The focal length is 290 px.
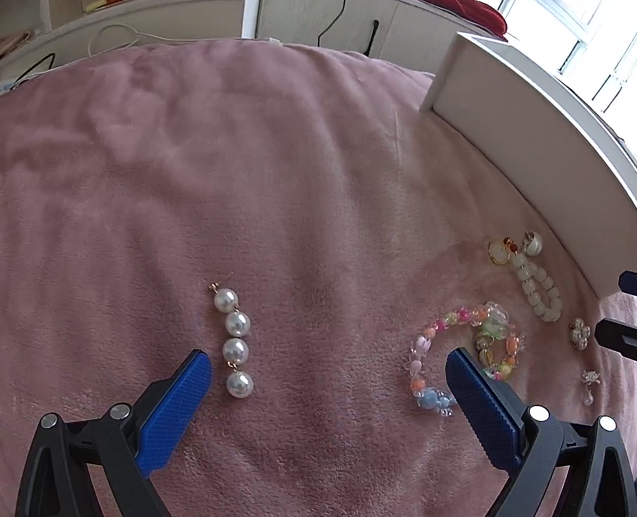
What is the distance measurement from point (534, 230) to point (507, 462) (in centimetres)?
22.9

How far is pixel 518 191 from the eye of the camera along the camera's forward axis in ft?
0.760

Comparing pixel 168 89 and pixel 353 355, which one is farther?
pixel 168 89

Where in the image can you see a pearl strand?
[234, 343]

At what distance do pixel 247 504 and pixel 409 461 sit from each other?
0.080 metres

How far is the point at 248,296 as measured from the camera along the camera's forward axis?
0.139 meters

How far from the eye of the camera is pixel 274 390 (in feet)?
0.392

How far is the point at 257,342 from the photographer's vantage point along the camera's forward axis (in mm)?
129

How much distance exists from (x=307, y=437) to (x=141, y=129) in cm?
23.9

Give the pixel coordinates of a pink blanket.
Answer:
(275,157)

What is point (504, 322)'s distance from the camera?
154 millimetres

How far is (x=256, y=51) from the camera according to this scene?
0.268 meters

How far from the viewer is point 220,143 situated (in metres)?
0.187

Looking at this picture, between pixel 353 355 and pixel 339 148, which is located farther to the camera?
pixel 339 148

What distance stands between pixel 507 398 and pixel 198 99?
283 mm

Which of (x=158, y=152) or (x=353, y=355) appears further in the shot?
(x=158, y=152)

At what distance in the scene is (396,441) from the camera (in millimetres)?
116

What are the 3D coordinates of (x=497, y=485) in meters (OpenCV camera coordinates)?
(0.106, 0.133, 0.106)

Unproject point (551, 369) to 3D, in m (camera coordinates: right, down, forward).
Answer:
(0.168, 0.078, 0.148)

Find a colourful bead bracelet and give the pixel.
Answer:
[464,346]
